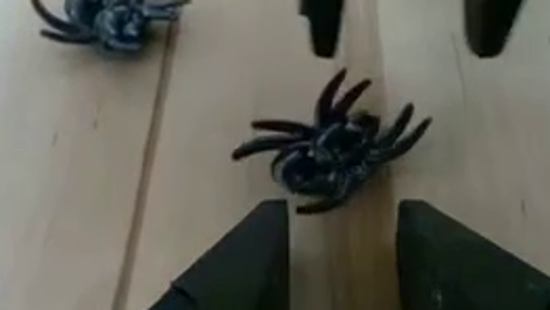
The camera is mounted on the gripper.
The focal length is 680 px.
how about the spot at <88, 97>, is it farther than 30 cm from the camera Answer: No
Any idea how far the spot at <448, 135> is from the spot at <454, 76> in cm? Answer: Estimated: 1.5 cm.
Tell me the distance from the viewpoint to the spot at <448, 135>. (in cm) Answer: 12.5 cm or so.
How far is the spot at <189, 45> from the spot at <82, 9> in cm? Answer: They're about 2.6 cm apart.
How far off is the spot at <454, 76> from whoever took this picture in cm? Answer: 13.4 cm, roughly.
